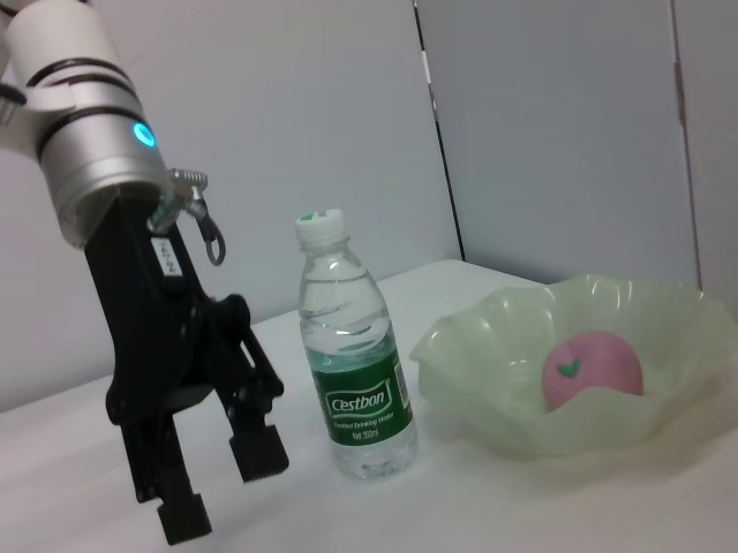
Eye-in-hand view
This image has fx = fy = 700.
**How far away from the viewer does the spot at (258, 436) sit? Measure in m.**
0.324 meters

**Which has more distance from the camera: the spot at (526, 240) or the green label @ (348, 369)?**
the spot at (526, 240)

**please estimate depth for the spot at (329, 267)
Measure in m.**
0.437 meters

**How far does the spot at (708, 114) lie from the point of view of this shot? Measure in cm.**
51.8 centimeters

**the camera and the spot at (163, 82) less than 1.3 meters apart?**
yes

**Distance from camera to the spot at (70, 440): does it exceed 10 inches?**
yes

